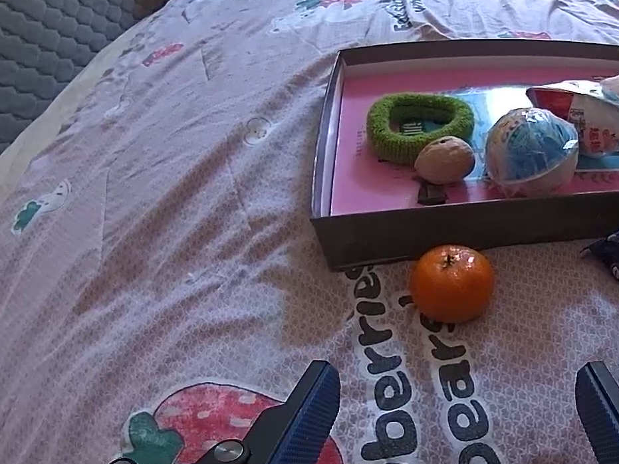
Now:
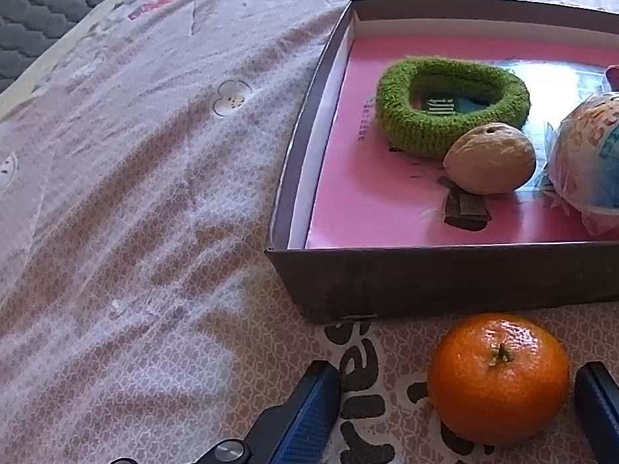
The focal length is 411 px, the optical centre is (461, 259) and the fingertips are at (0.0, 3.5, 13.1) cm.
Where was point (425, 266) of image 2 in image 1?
[405, 222]
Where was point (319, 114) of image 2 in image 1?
[328, 140]
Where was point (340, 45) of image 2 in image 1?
[335, 88]
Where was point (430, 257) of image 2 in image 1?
[407, 215]
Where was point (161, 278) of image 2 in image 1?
[225, 255]
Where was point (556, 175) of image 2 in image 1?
[487, 165]
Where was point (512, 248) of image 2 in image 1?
[456, 207]
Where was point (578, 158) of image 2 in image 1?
[496, 152]
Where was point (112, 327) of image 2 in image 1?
[190, 288]
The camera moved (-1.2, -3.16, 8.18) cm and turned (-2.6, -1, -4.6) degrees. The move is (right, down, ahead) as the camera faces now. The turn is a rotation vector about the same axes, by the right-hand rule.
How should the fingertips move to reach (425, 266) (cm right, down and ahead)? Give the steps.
In image 1: (405, 222)
Lens distortion: small
With the camera's turn undone = (405, 222) rotated by (2.6, 1, 4.6) degrees = (416, 199)
Shift in y = 199 - 266 = -67 px
Pixels from centre = 199 - 259 = -60 px
Depth = (focal length · move down - pixels from centre · move ahead) / shift = (411 · (-3.16) - (-60) · 8.18) / (-67) = (-1298.76 - (-490.8)) / (-67) = -807.96 / (-67) = 12.1 cm
Right of the camera = (x - centre x) · depth / focal length = (425 - 461) · 12.1 / 411 = -1.1 cm
Down from the camera = (y - centre y) · depth / focal length = (266 - 259) · 12.1 / 411 = 0.2 cm
Offset = (right, down, depth) - fingertips = (-1.1, 0.2, 12.1) - (0.0, 3.5, 13.1) = (-1.1, -3.3, -1.0) cm
Between the fingers? no
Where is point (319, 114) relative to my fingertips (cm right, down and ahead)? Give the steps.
In image 1: (328, 140)
Lens distortion: noticeable, but triangulation still works here
With the camera's turn undone = (328, 140) rotated by (2.6, 1, 4.6) degrees = (345, 110)
Shift in x = 345 - 319 = 26 px
Pixels from centre = 345 - 461 = -116 px
Depth = (focal length · move right - pixels from centre · move ahead) / shift = (411 · (-1.2) - (-116) · 8.18) / 26 = (-493.2 - (-948.88)) / 26 = 455.68 / 26 = 17.5 cm
Right of the camera ≈ -6.6 cm
Down from the camera ≈ -6.8 cm
Offset = (right, down, depth) - fingertips = (-6.6, -6.8, 17.5) - (0.0, 3.5, 13.1) = (-6.6, -10.3, 4.4) cm
Between the fingers? no
